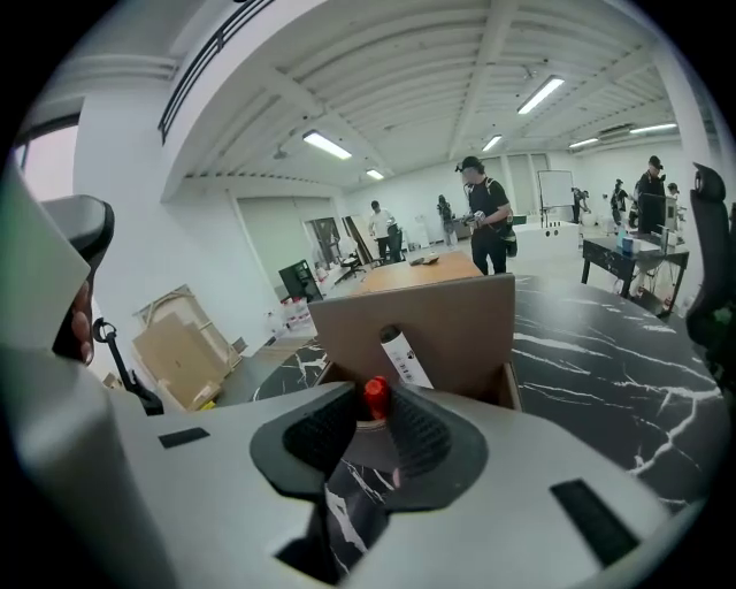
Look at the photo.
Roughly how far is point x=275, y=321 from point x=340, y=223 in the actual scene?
13.3 feet
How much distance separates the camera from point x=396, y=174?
16.6 feet
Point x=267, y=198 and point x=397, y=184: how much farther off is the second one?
6.7 feet
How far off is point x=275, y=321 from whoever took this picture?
9.2 feet
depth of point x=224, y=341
6.3 feet
